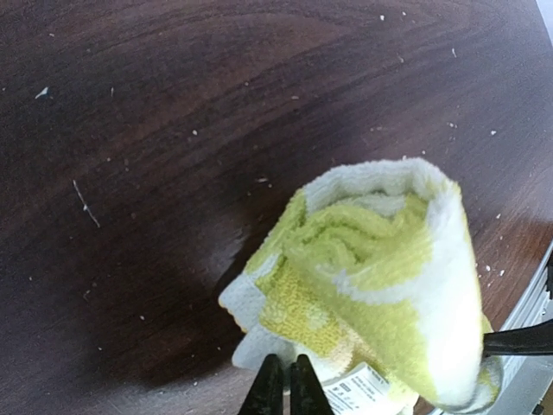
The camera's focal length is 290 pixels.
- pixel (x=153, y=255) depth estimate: 94 mm
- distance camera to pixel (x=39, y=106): 72 mm
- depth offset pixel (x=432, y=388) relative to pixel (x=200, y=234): -26 mm
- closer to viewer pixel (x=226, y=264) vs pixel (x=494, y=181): pixel (x=226, y=264)
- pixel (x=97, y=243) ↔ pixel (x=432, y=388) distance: 121 mm
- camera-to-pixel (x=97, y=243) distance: 85 mm
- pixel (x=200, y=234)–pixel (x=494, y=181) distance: 206 mm
